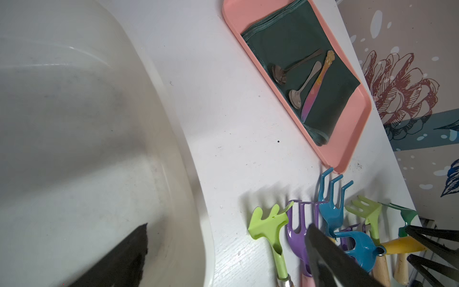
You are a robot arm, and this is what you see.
I need the approach-axis distance from the fingertips to the yellow handle at (407, 244).
1) 19.5 cm
2) 11.9 cm
Answer:
2
Need to align with the dark green cloth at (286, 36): what's my horizontal and vertical correction?
1) 12.3 cm to the right, 11.7 cm down
2) 12.3 cm to the left, 11.7 cm up
3) 12.3 cm to the left, 11.7 cm down
4) 12.3 cm to the right, 11.7 cm up
Answer:
4
How far back from the lens is the dark green cloth?
1) 15.5 cm
2) 33.1 cm
3) 7.2 cm
Answer:
2
